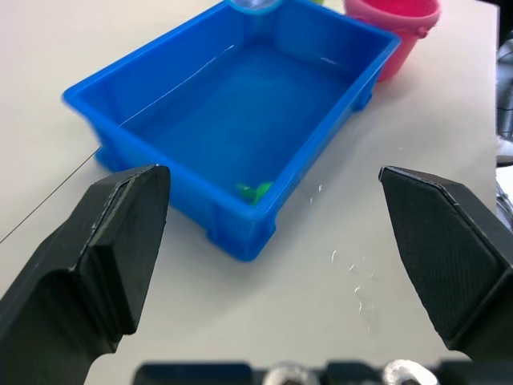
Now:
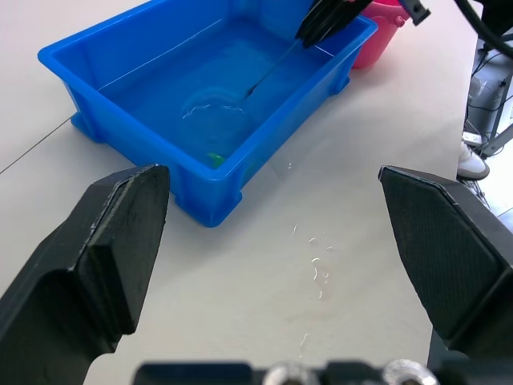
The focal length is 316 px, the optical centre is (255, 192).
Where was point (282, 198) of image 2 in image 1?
[316, 224]
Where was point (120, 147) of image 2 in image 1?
hidden
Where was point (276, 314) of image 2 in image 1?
[325, 354]
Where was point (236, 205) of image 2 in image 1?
[270, 237]
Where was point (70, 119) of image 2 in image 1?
[93, 155]
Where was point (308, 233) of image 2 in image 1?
[347, 260]
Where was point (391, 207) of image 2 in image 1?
on the gripper
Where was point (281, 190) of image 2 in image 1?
[314, 216]
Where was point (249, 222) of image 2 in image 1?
[285, 253]
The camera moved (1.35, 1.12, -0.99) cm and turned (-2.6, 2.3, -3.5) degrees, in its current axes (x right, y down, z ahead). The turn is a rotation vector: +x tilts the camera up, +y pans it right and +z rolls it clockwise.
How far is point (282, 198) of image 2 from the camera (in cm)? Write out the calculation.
In image 1: (316, 224)
Lens distortion: small
Without the rotation = (316, 224) rotated by (2.6, -2.3, 3.5) degrees = (301, 213)
Shift in x = 301 - 282 = 19 px
Pixels from centre = 301 - 255 = 46 px
Depth = (focal length * move right - pixels from centre * move ahead) / shift = (316 * 1.35 - 46 * (-0.99)) / 19 = (426.6 - (-45.54)) / 19 = 472.14 / 19 = 24.8 cm
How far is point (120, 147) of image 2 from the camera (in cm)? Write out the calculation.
In image 1: hidden, so can't triangulate
Estimated depth: about 23.4 cm
